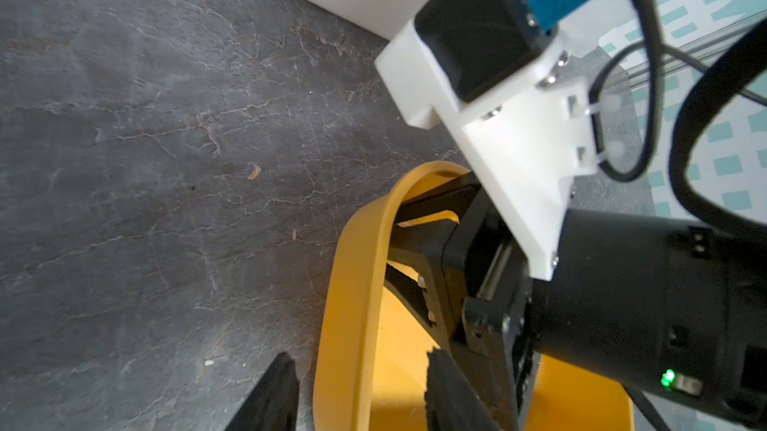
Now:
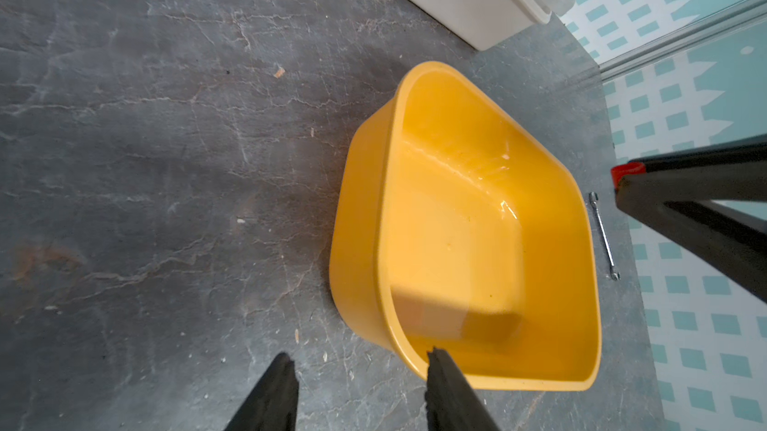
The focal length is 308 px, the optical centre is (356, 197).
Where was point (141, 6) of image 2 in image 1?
[88, 134]
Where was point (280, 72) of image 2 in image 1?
[255, 172]
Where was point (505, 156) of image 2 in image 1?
hidden
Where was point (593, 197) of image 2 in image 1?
hidden
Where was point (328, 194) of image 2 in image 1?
[314, 303]
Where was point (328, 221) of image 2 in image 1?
[314, 336]
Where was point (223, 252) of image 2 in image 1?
[188, 406]
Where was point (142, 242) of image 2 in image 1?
[89, 420]
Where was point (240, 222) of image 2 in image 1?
[208, 364]
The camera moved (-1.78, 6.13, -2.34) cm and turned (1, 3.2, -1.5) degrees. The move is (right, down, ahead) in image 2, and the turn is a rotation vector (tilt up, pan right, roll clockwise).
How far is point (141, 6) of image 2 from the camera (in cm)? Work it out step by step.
In image 1: (88, 134)
Lens distortion: small, but non-square pixels can throw off triangulation
Depth by eye ≈ 15.1 cm
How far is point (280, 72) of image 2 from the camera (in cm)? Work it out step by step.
In image 1: (255, 172)
Lens distortion: small, but non-square pixels can throw off triangulation
Depth by eye ≈ 19.2 cm
